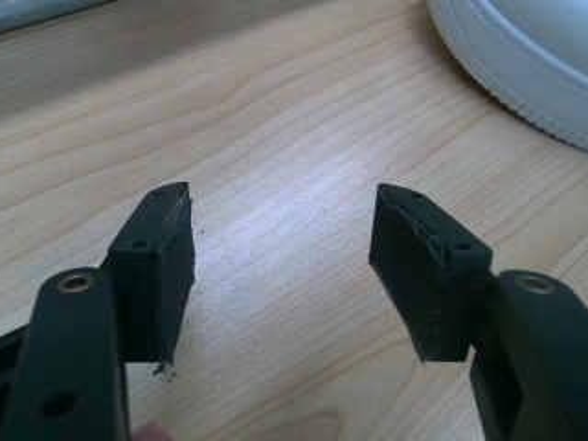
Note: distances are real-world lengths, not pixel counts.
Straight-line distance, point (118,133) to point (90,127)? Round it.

0.01 m

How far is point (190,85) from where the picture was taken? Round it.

0.17 m

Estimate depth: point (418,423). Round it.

0.13 m

